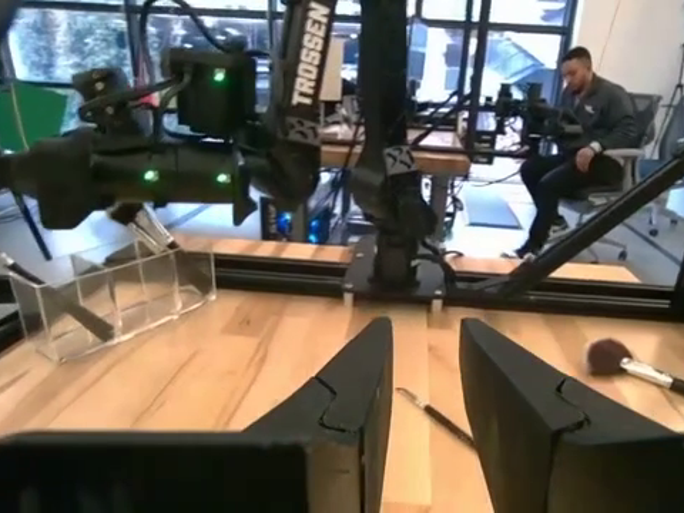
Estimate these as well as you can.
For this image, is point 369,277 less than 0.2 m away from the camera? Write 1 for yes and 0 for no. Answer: 0
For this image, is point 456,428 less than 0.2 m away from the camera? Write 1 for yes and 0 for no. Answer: 0
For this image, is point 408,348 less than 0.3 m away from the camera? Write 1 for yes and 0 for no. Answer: 0
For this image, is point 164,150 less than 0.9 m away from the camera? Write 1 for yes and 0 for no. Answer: 1
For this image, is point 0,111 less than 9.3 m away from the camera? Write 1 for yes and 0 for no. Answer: 1
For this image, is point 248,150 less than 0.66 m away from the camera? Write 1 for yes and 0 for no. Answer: 1
